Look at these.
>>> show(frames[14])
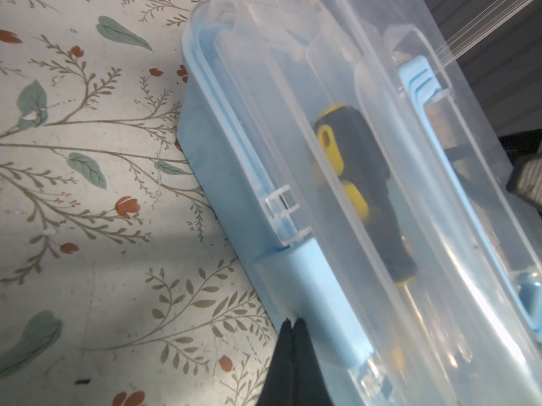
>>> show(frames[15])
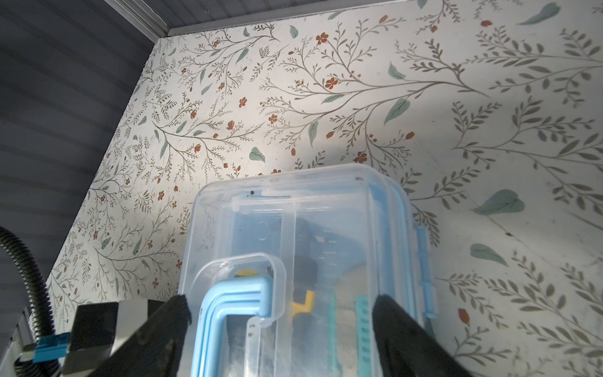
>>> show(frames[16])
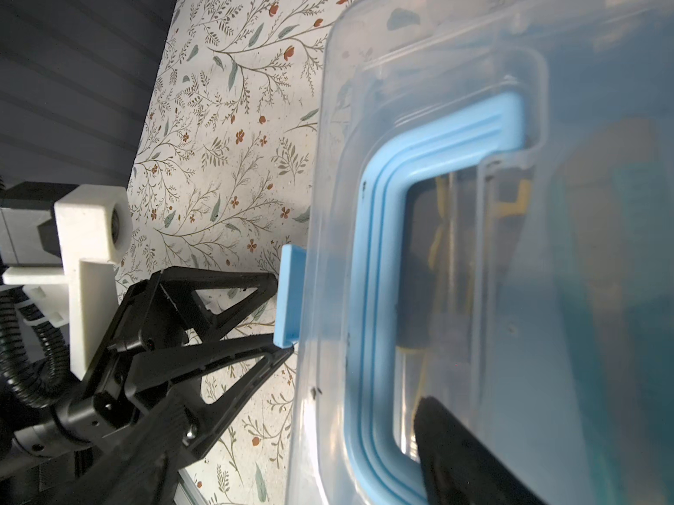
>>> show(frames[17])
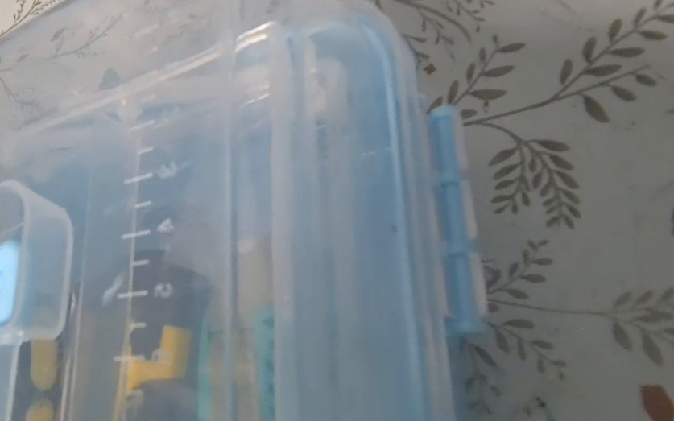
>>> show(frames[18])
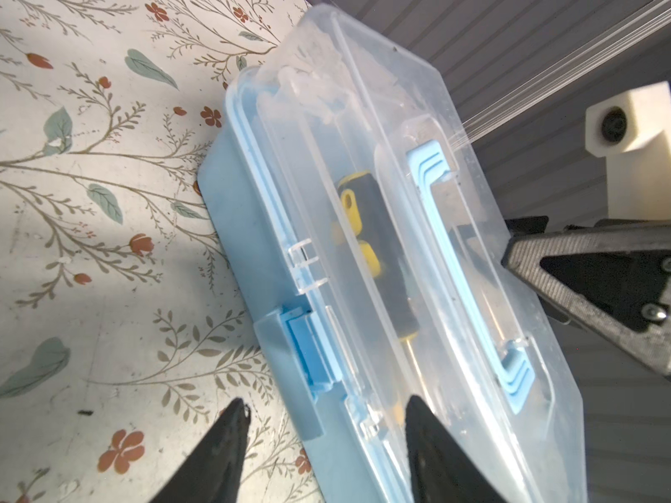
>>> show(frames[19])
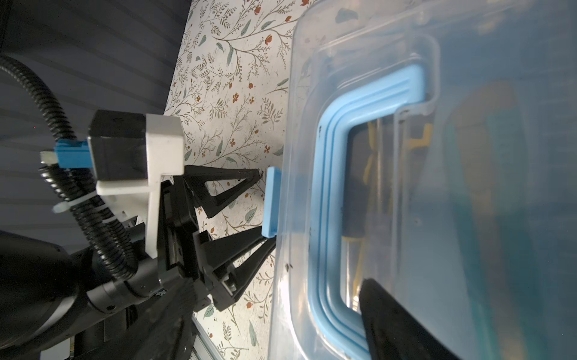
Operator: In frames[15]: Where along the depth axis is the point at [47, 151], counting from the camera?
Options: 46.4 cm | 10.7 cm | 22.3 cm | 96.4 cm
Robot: 46.4 cm
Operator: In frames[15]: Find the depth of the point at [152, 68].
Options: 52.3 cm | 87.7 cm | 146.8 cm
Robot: 52.3 cm
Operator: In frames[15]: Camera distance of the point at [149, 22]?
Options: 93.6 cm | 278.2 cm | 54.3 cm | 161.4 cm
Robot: 54.3 cm
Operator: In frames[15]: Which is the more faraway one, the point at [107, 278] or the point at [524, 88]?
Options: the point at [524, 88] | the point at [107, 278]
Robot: the point at [107, 278]
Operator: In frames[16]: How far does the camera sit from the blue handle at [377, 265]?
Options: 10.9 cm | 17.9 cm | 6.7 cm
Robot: 10.9 cm
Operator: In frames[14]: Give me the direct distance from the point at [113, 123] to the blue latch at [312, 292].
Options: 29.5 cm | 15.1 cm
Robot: 15.1 cm
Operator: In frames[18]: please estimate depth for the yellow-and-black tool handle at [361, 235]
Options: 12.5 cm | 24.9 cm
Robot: 12.5 cm
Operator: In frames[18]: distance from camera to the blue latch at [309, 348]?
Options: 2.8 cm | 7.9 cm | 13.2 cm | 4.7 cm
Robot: 13.2 cm
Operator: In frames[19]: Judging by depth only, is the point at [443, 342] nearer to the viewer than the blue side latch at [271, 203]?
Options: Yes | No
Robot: Yes
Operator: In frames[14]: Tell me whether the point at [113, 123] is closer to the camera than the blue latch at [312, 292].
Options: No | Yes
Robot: No
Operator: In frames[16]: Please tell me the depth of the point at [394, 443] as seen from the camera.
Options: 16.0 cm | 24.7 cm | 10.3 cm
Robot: 10.3 cm
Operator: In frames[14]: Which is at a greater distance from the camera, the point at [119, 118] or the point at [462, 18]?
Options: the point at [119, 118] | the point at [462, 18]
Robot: the point at [462, 18]
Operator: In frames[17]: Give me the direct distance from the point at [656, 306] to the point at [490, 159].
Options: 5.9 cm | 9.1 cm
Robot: 5.9 cm
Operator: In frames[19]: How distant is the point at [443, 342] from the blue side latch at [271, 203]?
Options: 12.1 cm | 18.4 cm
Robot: 12.1 cm
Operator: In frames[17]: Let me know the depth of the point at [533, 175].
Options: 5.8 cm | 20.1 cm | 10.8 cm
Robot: 20.1 cm
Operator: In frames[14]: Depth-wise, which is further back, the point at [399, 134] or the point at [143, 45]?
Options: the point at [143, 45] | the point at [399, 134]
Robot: the point at [143, 45]
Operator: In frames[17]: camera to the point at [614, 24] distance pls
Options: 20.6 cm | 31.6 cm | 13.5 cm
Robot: 20.6 cm
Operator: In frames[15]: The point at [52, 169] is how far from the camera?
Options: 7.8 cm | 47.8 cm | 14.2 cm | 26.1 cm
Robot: 47.8 cm
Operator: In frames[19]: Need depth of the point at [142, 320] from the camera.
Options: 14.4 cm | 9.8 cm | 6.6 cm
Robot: 6.6 cm
